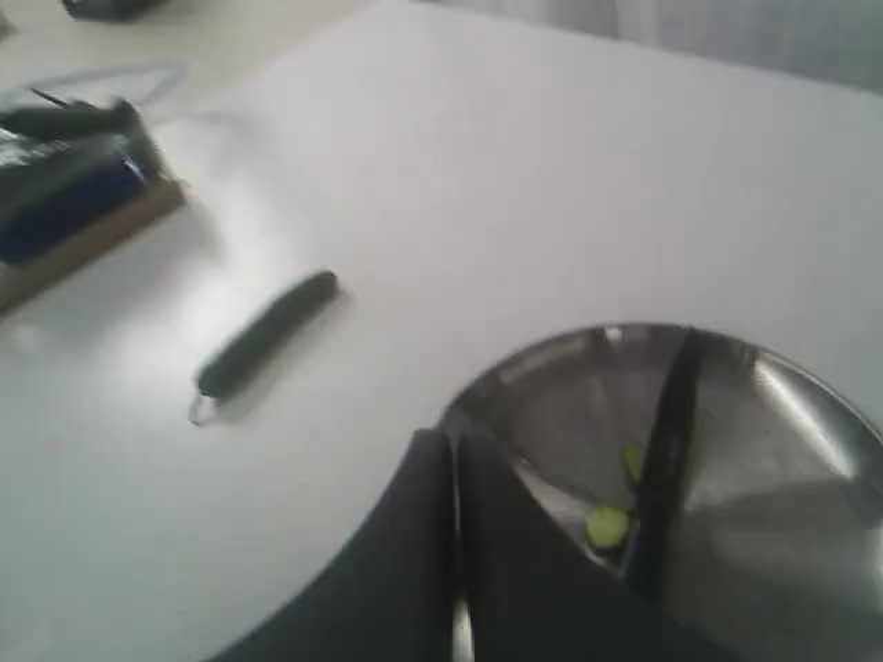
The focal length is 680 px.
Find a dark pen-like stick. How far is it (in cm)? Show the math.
Position in the image: (266, 345)
Opposite edges: (190, 407), (333, 273)
Apparent size = √((333 − 190)² + (407 − 273)²) = 196 px
True size ≈ 15.6 cm
Depth = focal length × true size / apparent size = 680 × 15.6 / 196 = 54.1 cm
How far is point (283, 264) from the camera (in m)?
0.630
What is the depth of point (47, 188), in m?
0.677
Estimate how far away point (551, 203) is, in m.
0.595
